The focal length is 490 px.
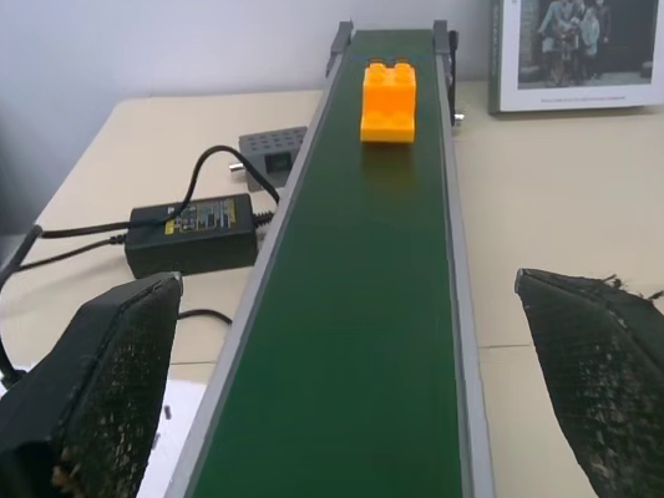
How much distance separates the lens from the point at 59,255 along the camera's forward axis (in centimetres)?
37.2

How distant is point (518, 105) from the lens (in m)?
0.509

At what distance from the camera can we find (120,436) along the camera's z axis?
69mm

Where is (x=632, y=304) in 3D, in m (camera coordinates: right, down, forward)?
(0.046, 0.008, 0.077)

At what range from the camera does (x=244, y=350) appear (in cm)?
19.7

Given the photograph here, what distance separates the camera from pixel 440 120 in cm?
35.8

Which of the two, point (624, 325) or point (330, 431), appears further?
point (330, 431)

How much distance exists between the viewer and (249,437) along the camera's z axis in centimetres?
16.7

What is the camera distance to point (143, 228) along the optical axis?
0.358 m

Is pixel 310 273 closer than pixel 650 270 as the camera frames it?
Yes

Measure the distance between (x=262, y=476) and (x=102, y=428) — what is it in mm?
105

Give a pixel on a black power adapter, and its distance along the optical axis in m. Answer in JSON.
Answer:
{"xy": [191, 229], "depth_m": 0.351}

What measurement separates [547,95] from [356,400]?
17.51 inches

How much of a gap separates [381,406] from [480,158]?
0.336 meters

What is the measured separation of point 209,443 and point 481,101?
0.496m

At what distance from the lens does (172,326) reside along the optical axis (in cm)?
9.6

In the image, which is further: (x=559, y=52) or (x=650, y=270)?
(x=559, y=52)

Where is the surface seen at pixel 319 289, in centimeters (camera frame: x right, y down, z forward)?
(-0.6, 1.8, 22.2)
